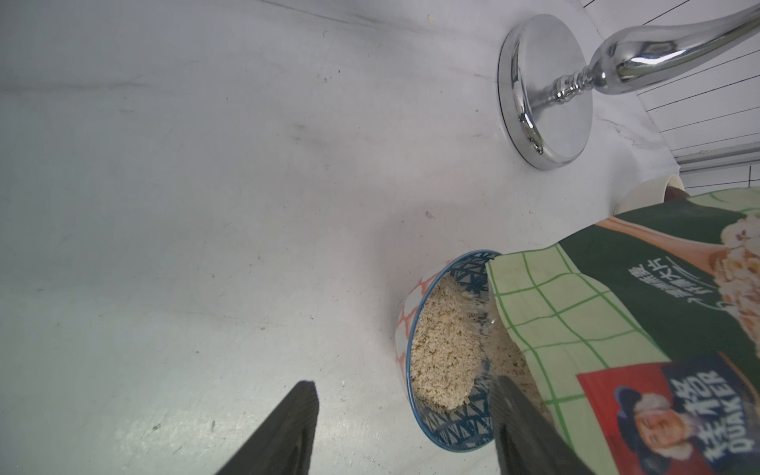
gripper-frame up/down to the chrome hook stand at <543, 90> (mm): 91 up
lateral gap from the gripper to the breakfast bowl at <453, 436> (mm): 38 right
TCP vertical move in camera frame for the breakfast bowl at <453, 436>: down
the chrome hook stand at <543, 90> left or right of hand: right
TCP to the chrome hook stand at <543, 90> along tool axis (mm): 242
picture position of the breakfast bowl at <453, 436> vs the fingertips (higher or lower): lower
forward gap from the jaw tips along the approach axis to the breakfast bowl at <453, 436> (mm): 31
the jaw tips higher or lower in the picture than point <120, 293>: lower
